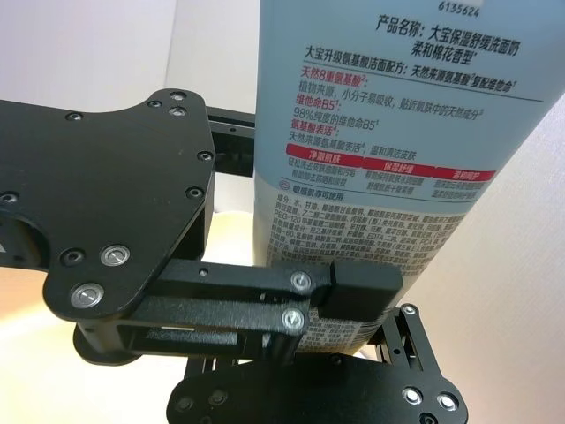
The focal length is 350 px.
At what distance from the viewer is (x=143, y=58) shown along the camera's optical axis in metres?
0.628

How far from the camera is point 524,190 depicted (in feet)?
0.988

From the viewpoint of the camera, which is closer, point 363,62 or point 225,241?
point 363,62

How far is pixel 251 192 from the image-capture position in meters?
0.550

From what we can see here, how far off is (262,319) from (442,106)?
6.2 cm

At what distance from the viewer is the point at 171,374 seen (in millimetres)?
347

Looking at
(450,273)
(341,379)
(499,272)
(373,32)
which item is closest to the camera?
(373,32)

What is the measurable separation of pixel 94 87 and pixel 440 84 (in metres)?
0.659

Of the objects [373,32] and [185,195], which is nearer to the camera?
[373,32]

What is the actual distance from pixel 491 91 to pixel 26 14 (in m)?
0.614

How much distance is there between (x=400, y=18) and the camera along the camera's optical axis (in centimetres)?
6.1

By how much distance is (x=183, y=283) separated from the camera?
3.19 inches

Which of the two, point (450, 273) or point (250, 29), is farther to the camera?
point (250, 29)

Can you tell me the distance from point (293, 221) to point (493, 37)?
58 mm

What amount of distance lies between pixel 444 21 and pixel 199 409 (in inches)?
4.50

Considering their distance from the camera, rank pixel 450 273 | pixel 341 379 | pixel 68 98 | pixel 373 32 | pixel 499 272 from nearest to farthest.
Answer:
pixel 373 32
pixel 341 379
pixel 499 272
pixel 450 273
pixel 68 98

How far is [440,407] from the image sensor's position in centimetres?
10.6

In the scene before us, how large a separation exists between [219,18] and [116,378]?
517mm

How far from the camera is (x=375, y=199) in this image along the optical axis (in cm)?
8.7

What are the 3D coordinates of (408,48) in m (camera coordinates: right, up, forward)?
(0.023, 0.031, 0.065)

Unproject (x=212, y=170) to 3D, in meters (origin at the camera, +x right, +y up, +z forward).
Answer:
(-0.021, 0.012, 0.102)

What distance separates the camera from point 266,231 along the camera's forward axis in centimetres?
10.0

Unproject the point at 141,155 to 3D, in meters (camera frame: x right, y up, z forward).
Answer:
(-0.040, 0.016, 0.097)
